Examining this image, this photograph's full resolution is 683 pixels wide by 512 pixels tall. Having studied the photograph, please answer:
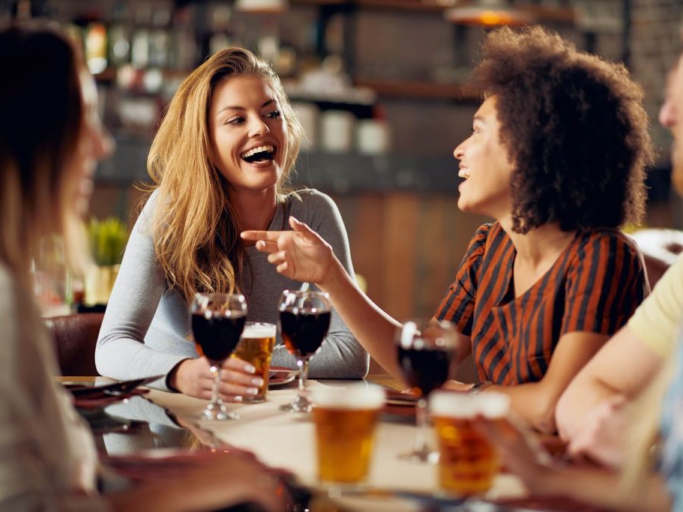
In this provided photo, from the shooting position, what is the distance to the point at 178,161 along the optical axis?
2.20 meters

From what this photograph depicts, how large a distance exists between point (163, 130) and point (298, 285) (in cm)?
51

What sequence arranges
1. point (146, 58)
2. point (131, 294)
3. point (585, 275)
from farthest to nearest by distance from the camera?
point (146, 58)
point (131, 294)
point (585, 275)

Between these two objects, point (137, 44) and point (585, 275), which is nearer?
point (585, 275)

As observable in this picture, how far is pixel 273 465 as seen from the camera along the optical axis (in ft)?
3.61

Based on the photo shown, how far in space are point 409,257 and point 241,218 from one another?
368 centimetres

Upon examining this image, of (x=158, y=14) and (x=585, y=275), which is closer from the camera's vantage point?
(x=585, y=275)

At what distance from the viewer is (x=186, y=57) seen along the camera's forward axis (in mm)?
5596

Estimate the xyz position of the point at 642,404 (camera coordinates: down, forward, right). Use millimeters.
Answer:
(155, 963, 315)

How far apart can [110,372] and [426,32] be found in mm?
5141

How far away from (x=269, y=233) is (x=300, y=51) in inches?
174

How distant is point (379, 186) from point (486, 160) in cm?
397

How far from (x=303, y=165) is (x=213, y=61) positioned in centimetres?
321

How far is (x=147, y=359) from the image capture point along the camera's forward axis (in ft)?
5.55

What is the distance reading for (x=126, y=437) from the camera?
127 cm

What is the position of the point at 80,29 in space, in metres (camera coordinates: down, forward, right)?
(-1.35, 5.44, -1.55)

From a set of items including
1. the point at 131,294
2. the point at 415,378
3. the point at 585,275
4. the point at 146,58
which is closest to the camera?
the point at 415,378

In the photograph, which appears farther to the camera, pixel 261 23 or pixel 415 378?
pixel 261 23

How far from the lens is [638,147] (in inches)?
67.4

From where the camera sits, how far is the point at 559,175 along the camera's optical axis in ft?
5.52

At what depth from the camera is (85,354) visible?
210 cm

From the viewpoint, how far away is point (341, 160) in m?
5.57

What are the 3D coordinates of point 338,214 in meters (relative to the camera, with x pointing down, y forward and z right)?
(-0.11, 2.35, -0.01)
